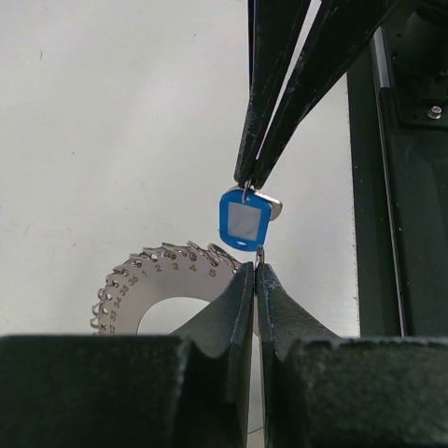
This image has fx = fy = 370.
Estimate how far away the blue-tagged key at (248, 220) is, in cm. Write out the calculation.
Actual size ≈ 2.3 cm
Endpoints: (219, 206), (267, 230)
Apparent size = √((267 - 219)² + (230 - 206)²) = 54 px
Depth = focal length × actual size / apparent size = 370 × 2.3 / 54 = 15.8 cm
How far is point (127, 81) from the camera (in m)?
0.388
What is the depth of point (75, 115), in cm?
36.0
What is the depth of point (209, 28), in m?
0.442
